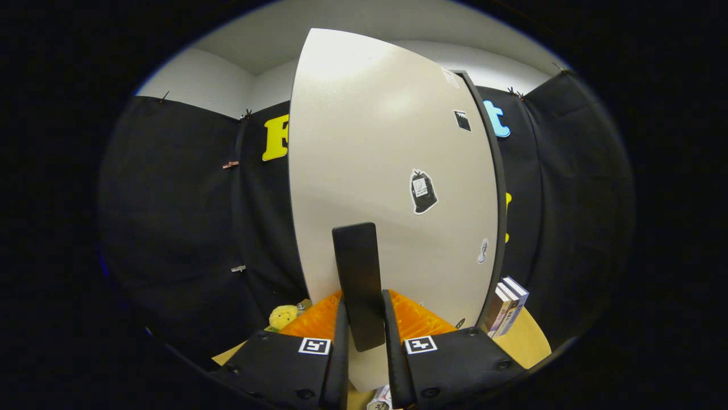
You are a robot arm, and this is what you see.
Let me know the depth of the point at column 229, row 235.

78.6 cm.

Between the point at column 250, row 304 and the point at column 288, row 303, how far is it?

24.2 cm.

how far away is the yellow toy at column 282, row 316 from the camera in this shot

57.0 cm.

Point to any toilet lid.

No toilet lid visible.

